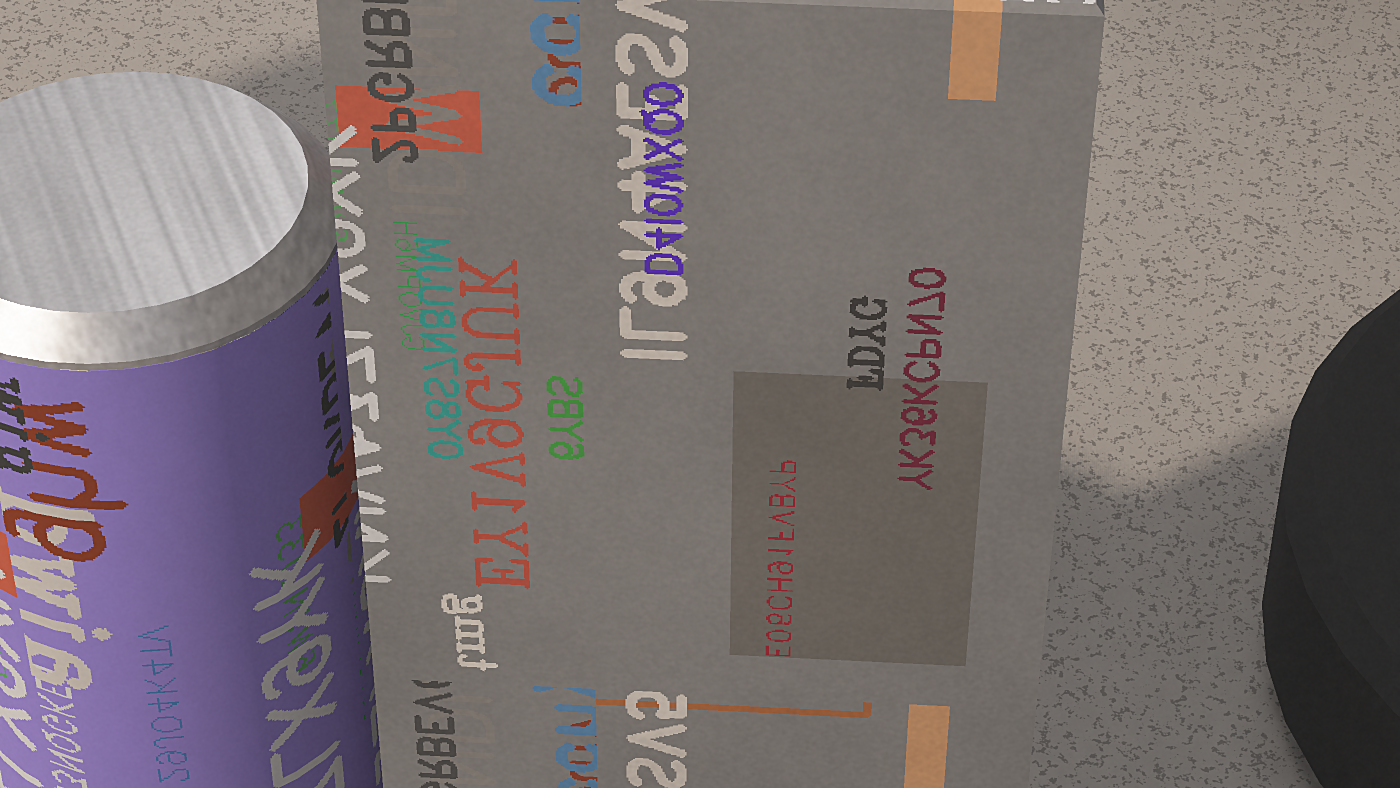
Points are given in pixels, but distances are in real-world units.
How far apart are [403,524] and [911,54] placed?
0.08 meters

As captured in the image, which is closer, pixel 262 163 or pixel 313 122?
pixel 262 163

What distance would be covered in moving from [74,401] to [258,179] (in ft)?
0.12

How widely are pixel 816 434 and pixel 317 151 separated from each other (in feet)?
0.28

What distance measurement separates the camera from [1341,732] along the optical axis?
0.49 meters

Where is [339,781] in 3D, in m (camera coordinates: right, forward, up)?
(-0.046, 0.443, -0.050)

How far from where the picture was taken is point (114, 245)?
390 millimetres

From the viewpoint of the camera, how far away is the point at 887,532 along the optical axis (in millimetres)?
362

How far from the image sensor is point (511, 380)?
35.1 centimetres

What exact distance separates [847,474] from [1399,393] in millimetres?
188

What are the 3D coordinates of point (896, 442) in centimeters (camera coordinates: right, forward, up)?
(2.0, 35.4, -0.5)

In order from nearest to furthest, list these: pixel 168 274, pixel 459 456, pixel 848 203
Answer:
pixel 848 203
pixel 459 456
pixel 168 274

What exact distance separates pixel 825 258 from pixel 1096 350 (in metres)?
0.25

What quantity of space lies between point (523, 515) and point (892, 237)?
0.179 feet

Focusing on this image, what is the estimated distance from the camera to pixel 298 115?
2.070ft

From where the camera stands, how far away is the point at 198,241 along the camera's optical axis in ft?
1.28

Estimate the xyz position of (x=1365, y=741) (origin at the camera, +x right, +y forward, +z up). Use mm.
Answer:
(94, 488, -49)

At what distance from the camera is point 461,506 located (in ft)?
1.19

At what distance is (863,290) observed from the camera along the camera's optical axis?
341 millimetres

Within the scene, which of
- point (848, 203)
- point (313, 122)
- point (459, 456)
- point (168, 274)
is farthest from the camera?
point (313, 122)

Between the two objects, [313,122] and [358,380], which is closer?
[358,380]

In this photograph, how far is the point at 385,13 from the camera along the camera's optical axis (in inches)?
12.68

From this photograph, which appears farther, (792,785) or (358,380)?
(792,785)
